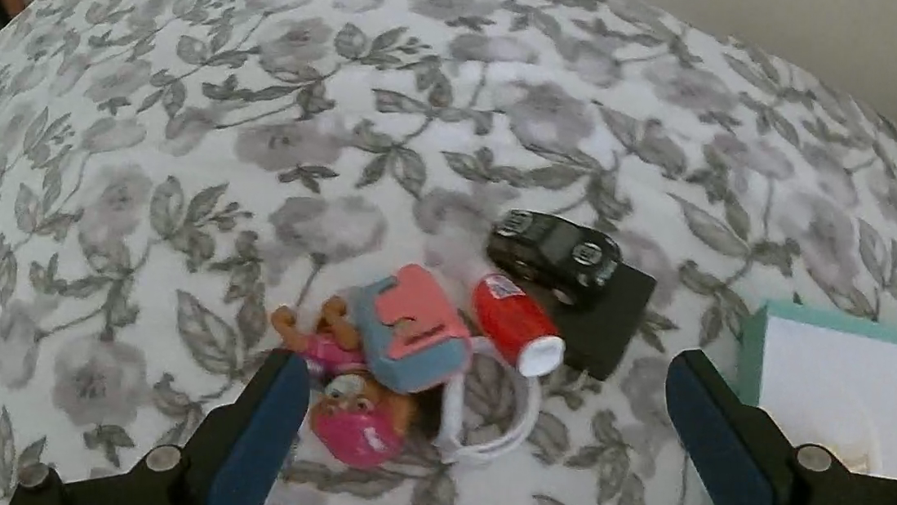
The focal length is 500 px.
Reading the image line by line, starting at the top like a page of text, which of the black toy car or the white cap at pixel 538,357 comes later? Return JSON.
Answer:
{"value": "the white cap"}
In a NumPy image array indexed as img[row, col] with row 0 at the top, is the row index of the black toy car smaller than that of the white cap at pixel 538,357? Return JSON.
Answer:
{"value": "yes"}
